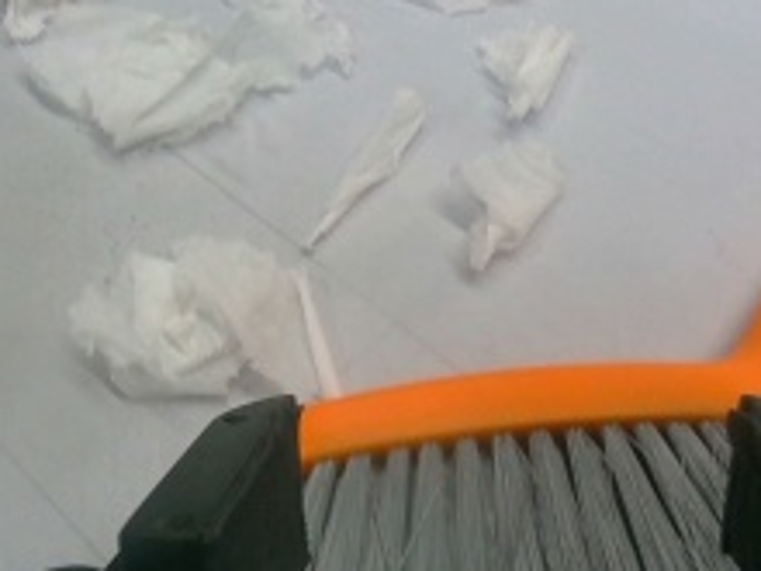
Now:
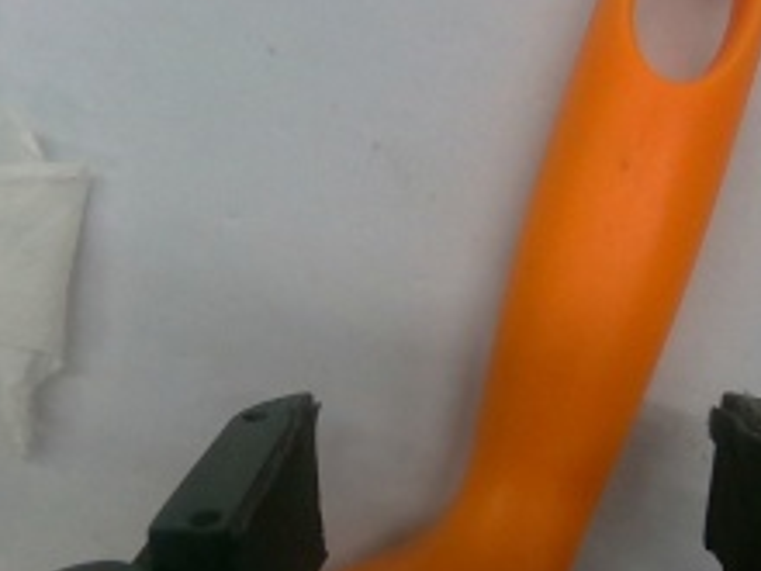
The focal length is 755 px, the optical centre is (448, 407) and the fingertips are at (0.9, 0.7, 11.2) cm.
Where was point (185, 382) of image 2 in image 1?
[572, 283]
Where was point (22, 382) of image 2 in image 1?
[493, 242]
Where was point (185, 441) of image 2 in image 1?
[560, 308]
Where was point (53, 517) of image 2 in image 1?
[467, 315]
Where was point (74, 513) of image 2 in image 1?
[480, 317]
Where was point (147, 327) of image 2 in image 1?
[561, 256]
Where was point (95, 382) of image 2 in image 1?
[525, 264]
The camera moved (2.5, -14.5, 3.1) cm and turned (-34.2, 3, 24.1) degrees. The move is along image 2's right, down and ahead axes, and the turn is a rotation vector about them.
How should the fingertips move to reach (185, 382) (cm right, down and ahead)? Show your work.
Match in image 1: (572, 283)
Lens distortion: small
With the camera's turn undone = (572, 283) rotated by (34.2, -3, -24.1) degrees = (366, -345)
Shift in y = -345 − 382 = -727 px
Pixels from centre = -345 − 407 = -752 px
Depth = (focal length × move down − pixels from centre × move ahead) / shift = (755 × (-14.5) − (-752) × 3.1) / (-727) = (-10947.5 − (-2331.2)) / (-727) = -8616.3 / (-727) = 11.9 cm
Right of the camera = (x − centre x) × depth / focal length = (185 − 448) × 11.9 / 755 = -4.1 cm
Down from the camera = (y − centre y) × depth / focal length = (382 − 407) × 11.9 / 755 = -0.4 cm
Offset = (right, down, depth) − fingertips = (-4.1, -0.4, 11.9) − (0.9, 0.7, 11.2) = (-5.0, -1.1, 0.7) cm
Between the fingers? no
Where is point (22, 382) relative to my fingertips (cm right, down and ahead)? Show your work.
Match in image 1: (493, 242)
Lens distortion: small
With the camera's turn undone = (493, 242) rotated by (34.2, -3, -24.1) degrees = (240, -368)
Shift in y = -368 − 382 = -750 px
Pixels from centre = -368 − 407 = -775 px
Depth = (focal length × move down − pixels from centre × move ahead) / shift = (755 × (-14.5) − (-775) × 3.1) / (-750) = (-10947.5 − (-2402.5)) / (-750) = -8545 / (-750) = 11.4 cm
Right of the camera = (x − centre x) × depth / focal length = (22 − 448) × 11.4 / 755 = -6.4 cm
Down from the camera = (y − centre y) × depth / focal length = (382 − 407) × 11.4 / 755 = -0.4 cm
Offset = (right, down, depth) − fingertips = (-6.4, -0.4, 11.4) − (0.9, 0.7, 11.2) = (-7.3, -1.1, 0.2) cm
Between the fingers? no
